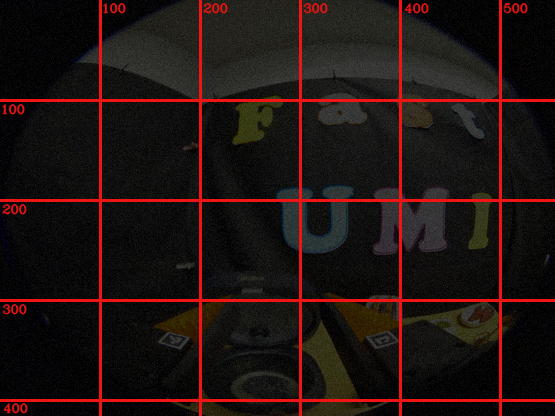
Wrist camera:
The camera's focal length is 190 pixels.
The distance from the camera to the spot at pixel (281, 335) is 28.7 cm.
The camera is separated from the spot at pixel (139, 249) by 64.5 cm.
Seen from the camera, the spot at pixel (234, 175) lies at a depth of 94.9 cm.
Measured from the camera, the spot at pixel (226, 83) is 114.1 cm away.
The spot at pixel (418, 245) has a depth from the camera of 58.2 cm.
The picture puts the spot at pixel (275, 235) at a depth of 81.8 cm.
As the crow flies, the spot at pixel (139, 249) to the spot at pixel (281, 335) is 72.7 cm.
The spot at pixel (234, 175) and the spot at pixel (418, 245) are 95.6 cm apart.
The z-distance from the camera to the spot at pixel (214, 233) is 93.5 cm.
